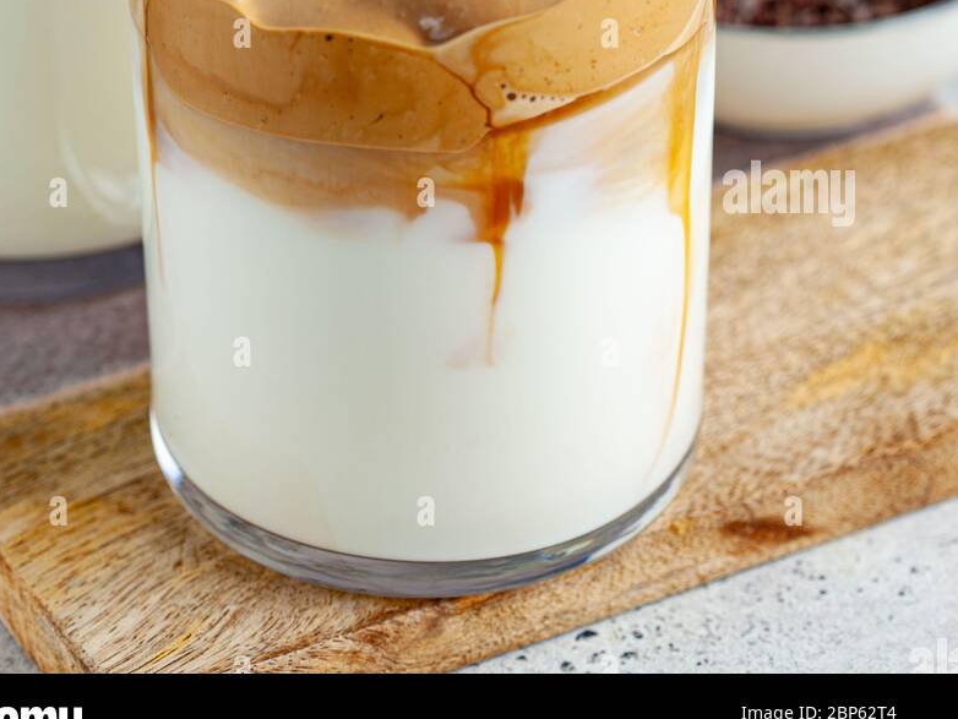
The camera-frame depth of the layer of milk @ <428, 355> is 40.2 cm.
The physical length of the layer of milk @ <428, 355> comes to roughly 7.3 cm.
